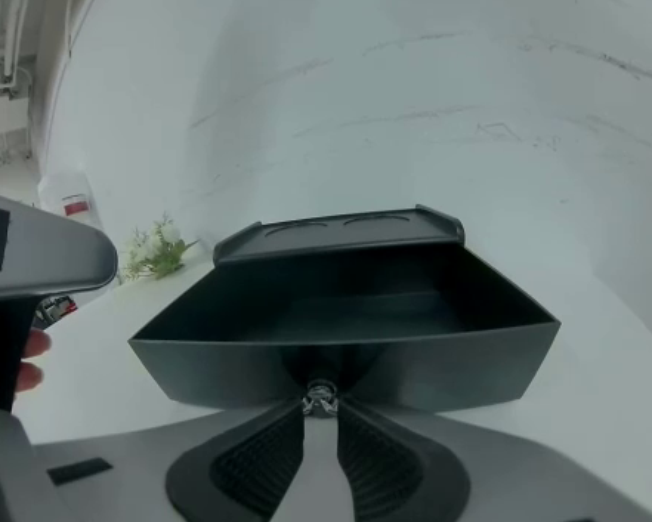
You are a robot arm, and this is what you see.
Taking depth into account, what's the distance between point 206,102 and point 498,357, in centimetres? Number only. 56.7
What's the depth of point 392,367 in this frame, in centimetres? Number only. 10.6
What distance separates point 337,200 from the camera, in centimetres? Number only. 34.1
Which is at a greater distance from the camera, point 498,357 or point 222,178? point 222,178
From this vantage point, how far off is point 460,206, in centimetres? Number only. 27.1
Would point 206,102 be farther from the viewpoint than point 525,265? Yep
